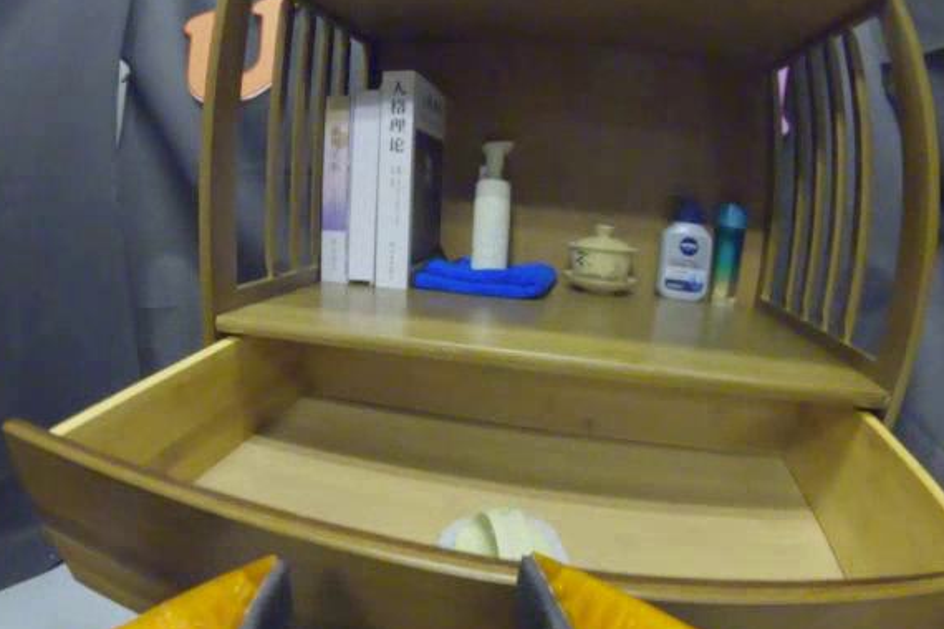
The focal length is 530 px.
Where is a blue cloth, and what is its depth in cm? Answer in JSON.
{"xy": [502, 283], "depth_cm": 54.2}
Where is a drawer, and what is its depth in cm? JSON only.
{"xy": [744, 507], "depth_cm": 34.0}
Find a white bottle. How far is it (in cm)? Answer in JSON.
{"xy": [494, 192], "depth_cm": 60.6}
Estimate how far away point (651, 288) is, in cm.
63.0
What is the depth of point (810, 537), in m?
0.286
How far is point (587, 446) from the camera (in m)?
0.454
